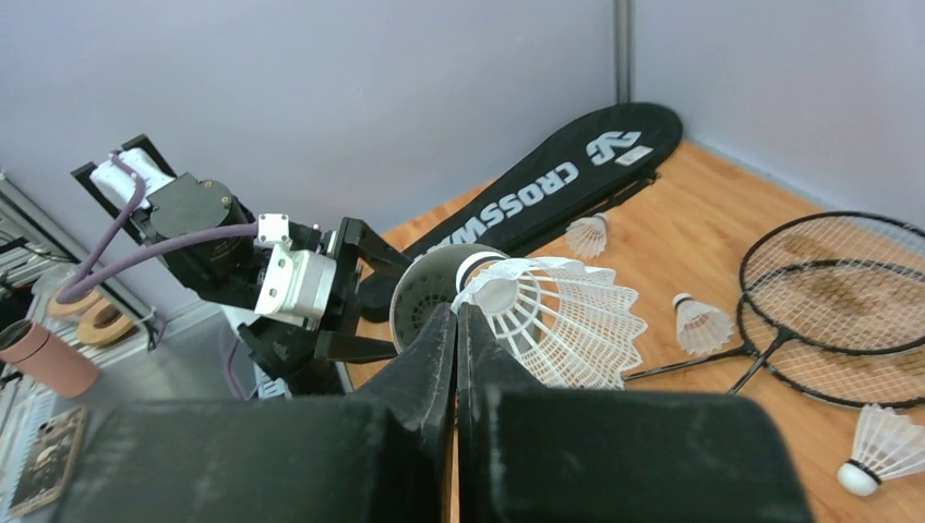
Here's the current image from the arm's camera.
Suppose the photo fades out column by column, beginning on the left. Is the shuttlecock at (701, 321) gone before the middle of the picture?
No.

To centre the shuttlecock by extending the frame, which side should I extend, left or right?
Right.

